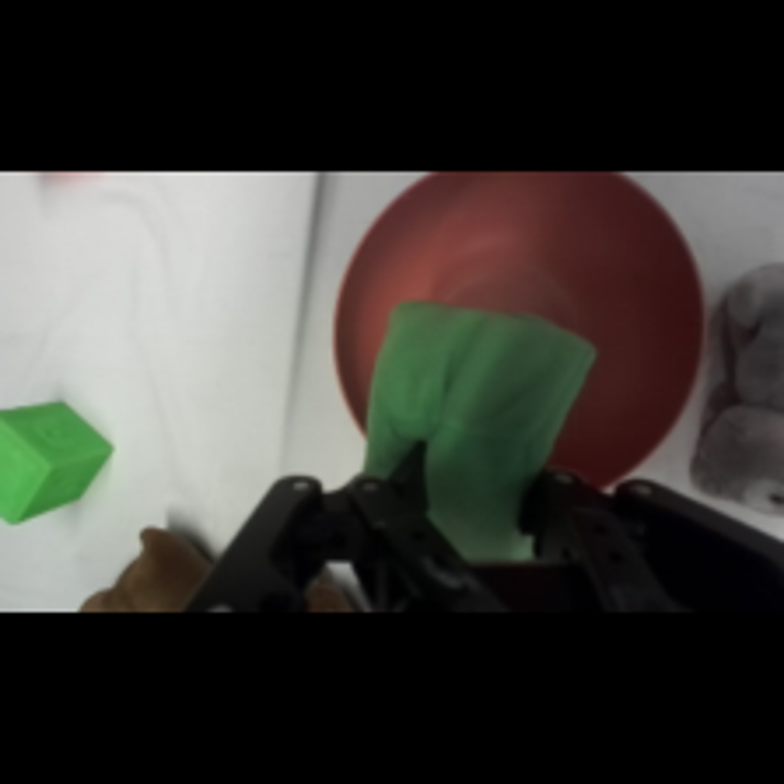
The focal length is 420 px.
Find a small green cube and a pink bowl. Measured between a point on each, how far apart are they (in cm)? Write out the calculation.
Small green cube: pixel (47, 460), depth ≈ 27.2 cm
Pink bowl: pixel (614, 299), depth ≈ 22.9 cm
Offset in the image plane ≈ 35.5 cm
Depth offset = 27.2 − 22.9 = 4.3 cm
Distance = √(offset in the image plane² + depth offset²) = √(35.5² + 4.3²) = 35.8 cm
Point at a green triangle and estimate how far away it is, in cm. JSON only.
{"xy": [477, 411], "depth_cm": 13.1}
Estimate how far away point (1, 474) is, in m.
0.27
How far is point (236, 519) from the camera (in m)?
0.30
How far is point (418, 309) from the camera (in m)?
0.15
